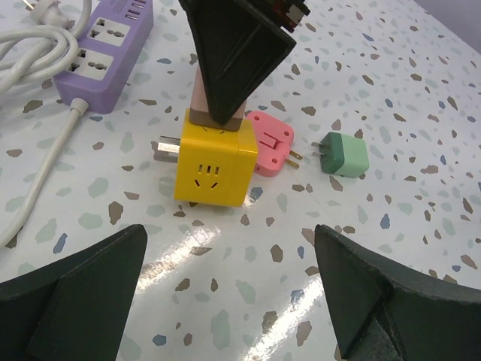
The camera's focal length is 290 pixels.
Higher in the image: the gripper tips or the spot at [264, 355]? the gripper tips
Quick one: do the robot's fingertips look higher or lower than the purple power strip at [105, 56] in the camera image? lower
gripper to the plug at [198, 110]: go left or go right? left
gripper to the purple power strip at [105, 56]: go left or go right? left
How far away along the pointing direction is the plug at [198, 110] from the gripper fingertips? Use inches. 4.2 inches
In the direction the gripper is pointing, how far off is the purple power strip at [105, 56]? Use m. 0.198 meters
